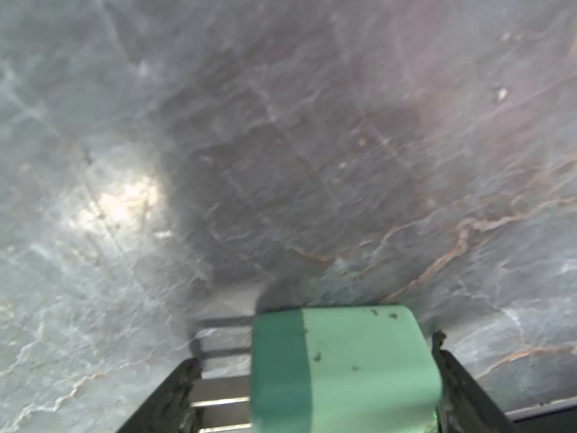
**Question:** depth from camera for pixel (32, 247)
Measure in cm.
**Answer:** The camera is 7.9 centimeters from pixel (32, 247).

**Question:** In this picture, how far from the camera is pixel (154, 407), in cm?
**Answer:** About 7.5 centimeters from the camera.

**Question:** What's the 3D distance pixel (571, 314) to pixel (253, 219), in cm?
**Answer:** Straight line: 11.2 centimeters.

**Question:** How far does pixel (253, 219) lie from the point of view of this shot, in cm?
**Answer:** About 7.7 centimeters from the camera.

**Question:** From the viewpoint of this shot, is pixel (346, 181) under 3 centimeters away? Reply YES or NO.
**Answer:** NO

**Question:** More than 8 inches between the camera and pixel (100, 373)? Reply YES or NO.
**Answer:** NO

